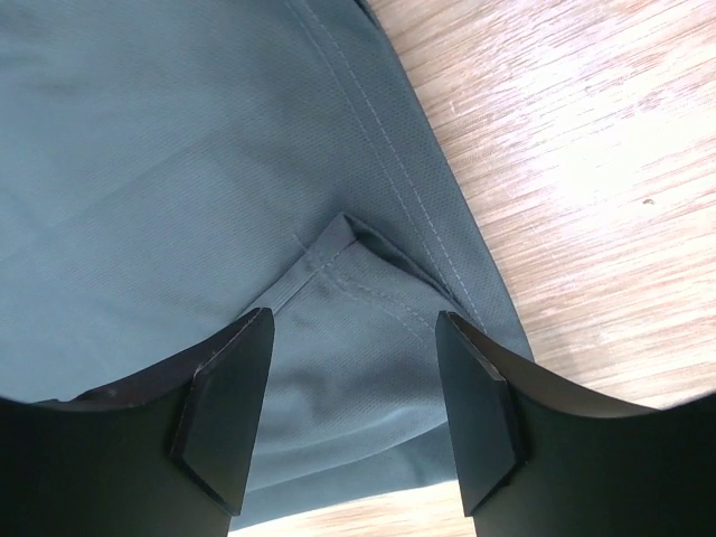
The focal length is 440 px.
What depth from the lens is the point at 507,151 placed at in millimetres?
149

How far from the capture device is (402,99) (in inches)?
5.72

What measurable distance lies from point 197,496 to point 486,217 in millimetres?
126

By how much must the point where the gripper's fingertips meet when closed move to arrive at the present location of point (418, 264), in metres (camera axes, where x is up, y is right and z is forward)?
(0.019, 0.026, 0.023)

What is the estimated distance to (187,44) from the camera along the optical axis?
14.6 cm

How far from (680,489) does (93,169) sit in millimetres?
198

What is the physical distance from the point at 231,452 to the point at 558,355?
14.0 cm

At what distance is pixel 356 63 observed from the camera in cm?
14.3

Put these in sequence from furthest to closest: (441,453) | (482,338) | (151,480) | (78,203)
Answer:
(441,453) > (78,203) > (482,338) > (151,480)

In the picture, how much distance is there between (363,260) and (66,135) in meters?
0.124

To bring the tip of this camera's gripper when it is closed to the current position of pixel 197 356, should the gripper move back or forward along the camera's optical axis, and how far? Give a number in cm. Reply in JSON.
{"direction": "back", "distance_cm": 5.1}

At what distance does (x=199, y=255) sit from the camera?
0.606ft

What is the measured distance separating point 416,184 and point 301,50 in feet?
0.193

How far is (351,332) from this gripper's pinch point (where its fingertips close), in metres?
0.043

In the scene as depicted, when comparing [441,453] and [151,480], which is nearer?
[151,480]

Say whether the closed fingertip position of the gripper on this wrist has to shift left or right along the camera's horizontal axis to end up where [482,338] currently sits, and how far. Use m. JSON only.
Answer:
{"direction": "right", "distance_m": 0.035}

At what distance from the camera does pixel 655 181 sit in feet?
0.481

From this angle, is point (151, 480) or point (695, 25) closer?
point (151, 480)

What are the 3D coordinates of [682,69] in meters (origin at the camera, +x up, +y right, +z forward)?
(0.060, 0.098, 0.131)

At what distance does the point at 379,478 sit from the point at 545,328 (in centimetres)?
11.3

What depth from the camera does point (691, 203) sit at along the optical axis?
148mm

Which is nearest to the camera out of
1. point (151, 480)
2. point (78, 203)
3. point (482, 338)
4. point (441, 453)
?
point (151, 480)

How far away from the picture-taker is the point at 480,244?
16.5cm

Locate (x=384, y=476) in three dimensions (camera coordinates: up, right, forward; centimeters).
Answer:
(-10.5, 1.2, 22.0)

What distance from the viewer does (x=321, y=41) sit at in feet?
0.462

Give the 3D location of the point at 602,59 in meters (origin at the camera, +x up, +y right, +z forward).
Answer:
(0.064, 0.074, 0.132)

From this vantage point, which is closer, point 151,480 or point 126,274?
point 151,480
